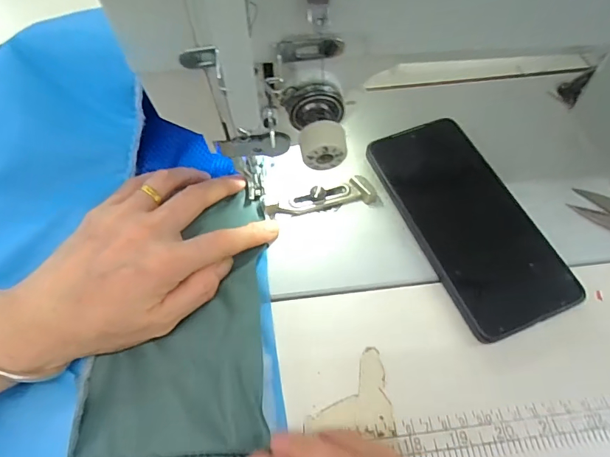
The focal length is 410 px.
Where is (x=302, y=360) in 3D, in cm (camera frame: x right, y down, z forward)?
(-0.2, 8.1, 25.2)

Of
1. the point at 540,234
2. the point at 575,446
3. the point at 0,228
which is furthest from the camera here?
the point at 540,234

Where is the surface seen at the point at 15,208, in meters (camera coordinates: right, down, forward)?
(-0.185, -0.012, 0.259)

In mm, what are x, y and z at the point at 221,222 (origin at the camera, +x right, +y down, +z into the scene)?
(-60, -4, 292)

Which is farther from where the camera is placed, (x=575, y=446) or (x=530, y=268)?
(x=530, y=268)

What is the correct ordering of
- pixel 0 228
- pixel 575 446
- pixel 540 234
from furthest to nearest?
1. pixel 540 234
2. pixel 0 228
3. pixel 575 446

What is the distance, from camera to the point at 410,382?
0.804ft

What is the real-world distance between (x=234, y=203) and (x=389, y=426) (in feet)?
0.58

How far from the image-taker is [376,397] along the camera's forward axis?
241 mm

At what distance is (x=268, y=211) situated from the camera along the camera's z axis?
296 millimetres

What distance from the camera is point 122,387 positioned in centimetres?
23.4

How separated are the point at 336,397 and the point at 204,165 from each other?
193 millimetres

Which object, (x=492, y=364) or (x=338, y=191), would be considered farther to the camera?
(x=338, y=191)

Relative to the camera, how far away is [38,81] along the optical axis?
26.9cm

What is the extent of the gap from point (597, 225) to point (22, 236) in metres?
0.39

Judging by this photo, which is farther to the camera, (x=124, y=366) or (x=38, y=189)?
(x=38, y=189)

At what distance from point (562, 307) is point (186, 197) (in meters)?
0.25

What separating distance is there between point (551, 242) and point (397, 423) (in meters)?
0.16

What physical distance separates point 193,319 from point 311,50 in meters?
0.17

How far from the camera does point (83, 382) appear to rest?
0.749 ft

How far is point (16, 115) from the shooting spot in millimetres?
264

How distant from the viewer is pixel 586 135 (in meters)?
0.32

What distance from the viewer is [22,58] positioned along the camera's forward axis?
0.27m
